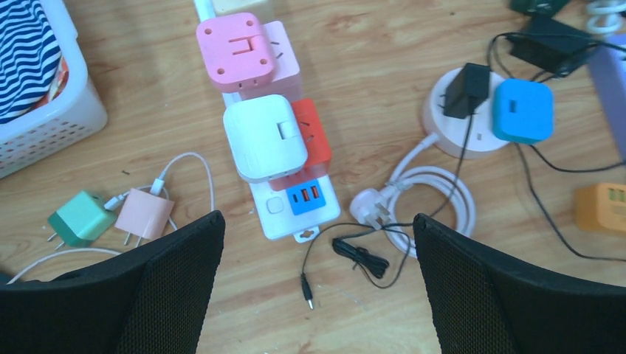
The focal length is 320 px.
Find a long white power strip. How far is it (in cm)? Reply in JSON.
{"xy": [283, 224], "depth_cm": 31.2}
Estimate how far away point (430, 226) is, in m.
0.130
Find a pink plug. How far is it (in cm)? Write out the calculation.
Position in the image: (238, 55)
Endpoints: (204, 61), (269, 43)
Size in pixels = √((269 − 204)² + (61 − 43)²) = 67 px
Actual size ≈ 5.6 cm
Distance from the camera = focal length × actual size ÷ size in pixels = 320 × 5.6 ÷ 67 = 26.7 cm
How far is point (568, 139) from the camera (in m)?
0.370
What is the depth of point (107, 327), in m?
0.069
